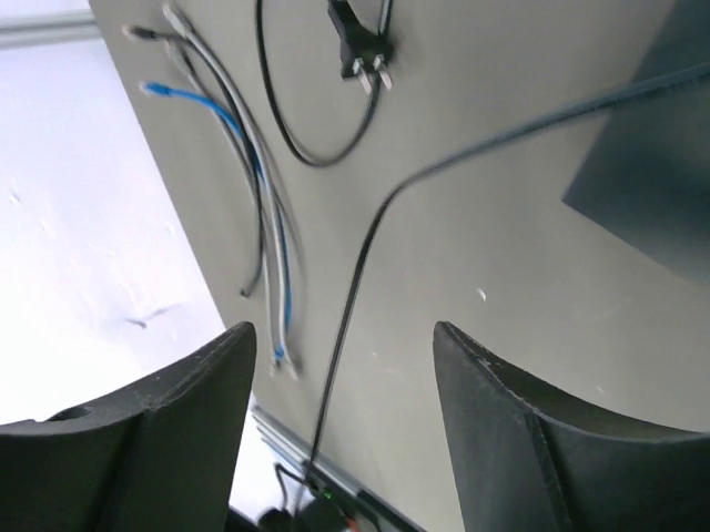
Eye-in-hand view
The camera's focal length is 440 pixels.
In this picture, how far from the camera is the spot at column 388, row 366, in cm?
38.2 cm.
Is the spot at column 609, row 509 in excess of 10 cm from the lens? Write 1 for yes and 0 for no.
0
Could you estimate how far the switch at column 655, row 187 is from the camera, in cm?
16.8 cm.
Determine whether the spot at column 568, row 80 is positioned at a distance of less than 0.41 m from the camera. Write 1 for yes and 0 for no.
1
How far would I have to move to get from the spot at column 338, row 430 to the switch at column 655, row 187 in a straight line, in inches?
18.1 in.
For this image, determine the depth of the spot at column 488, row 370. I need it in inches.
3.9 in.
